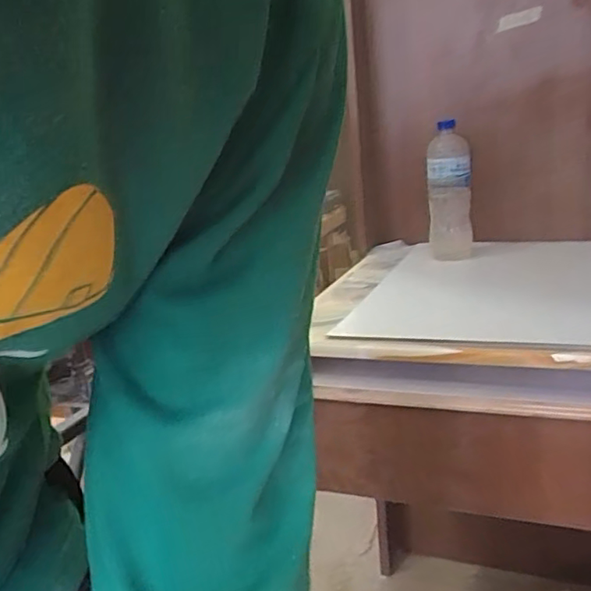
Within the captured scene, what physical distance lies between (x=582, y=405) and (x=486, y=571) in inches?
37.34

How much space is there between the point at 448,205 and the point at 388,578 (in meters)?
0.938

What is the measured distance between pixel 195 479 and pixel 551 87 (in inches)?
44.00

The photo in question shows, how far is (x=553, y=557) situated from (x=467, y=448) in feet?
2.987

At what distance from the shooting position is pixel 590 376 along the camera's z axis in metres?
0.684

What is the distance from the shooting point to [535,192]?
3.684 ft

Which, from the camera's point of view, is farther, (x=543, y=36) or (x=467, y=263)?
(x=467, y=263)

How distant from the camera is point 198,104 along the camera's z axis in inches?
7.27

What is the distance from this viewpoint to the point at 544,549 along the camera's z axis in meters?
1.370

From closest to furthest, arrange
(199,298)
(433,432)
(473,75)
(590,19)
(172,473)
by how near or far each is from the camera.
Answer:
1. (199,298)
2. (172,473)
3. (433,432)
4. (590,19)
5. (473,75)

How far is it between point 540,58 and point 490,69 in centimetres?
9.4

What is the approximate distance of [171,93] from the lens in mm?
174

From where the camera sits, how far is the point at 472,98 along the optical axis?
3.942 feet

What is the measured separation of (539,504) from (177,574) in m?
0.587

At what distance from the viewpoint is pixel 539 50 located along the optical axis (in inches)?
44.34

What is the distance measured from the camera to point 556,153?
1.116m

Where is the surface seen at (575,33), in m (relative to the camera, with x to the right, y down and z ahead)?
(0.515, -0.482, 1.082)

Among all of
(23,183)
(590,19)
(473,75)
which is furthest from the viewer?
(473,75)

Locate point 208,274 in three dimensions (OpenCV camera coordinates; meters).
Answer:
(-0.036, -0.008, 0.240)

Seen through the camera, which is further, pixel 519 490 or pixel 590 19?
pixel 590 19

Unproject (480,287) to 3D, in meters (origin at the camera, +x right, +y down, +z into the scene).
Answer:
(0.392, -0.017, 1.247)

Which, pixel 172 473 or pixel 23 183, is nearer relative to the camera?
pixel 23 183

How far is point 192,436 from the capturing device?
0.264m
